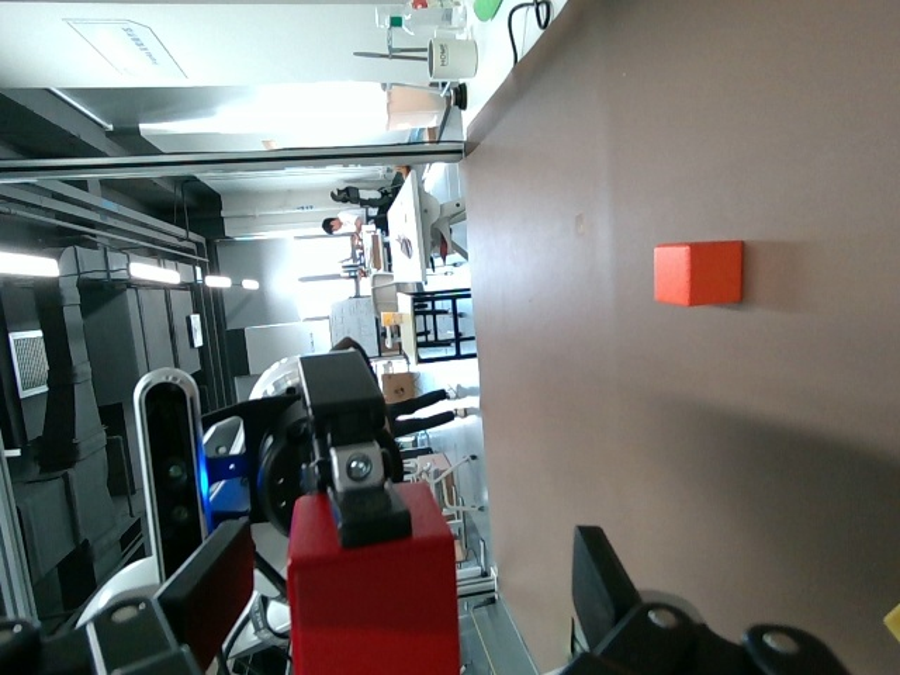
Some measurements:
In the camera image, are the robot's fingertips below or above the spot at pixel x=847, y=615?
above

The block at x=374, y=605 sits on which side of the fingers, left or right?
left

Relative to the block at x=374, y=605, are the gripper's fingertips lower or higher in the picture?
higher

